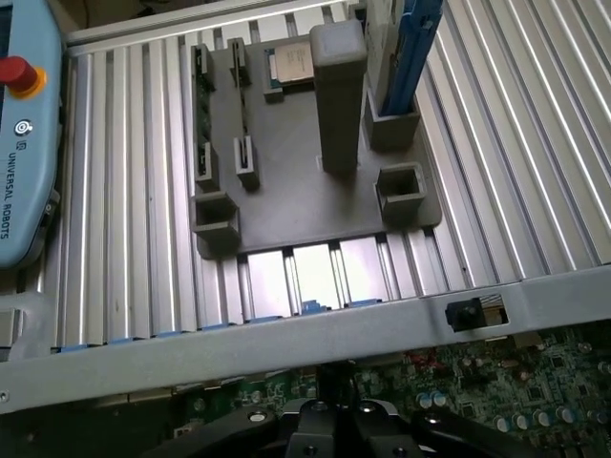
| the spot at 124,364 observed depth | 5.1in |
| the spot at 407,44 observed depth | 9.2in |
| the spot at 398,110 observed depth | 11.7in |
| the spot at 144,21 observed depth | 16.4in |
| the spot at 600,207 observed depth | 12.1in |
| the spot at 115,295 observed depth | 12.6in |
